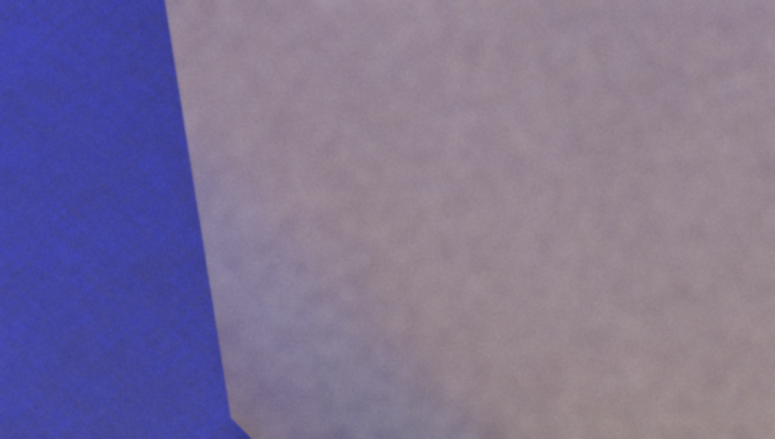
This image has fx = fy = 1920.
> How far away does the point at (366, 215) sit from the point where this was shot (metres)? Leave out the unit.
0.303
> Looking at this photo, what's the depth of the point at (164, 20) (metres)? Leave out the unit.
0.495
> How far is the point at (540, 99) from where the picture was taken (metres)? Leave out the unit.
0.241
